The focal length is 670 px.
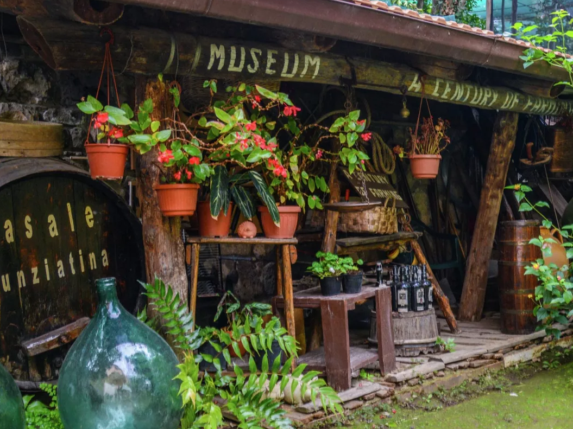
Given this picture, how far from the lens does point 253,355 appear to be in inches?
170

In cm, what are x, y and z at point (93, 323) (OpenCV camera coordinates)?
(-89, 51, 315)

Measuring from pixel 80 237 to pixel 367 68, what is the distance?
2.24 metres

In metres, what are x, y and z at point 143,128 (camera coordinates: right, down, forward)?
(-0.72, -0.43, 3.45)

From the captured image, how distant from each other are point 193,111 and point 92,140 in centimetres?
67

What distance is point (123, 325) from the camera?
10.3 feet

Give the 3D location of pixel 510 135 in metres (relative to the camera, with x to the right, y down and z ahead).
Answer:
(2.11, -0.75, 6.20)

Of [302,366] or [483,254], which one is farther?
[483,254]

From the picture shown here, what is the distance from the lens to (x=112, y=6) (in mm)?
3291

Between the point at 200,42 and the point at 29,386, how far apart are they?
1.99m

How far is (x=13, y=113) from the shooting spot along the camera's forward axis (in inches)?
166

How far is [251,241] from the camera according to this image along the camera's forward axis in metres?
4.02

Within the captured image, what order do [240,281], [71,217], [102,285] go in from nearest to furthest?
[102,285] → [71,217] → [240,281]

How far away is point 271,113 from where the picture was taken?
5439 mm

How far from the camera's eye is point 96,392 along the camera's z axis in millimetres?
2987

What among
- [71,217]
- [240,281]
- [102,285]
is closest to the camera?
[102,285]

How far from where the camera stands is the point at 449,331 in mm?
5835

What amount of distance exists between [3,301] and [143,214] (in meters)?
0.84

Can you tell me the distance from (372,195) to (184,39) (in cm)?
225

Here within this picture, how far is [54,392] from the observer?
344cm

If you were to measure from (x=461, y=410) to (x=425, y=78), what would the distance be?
2427 mm

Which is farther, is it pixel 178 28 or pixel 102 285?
pixel 178 28
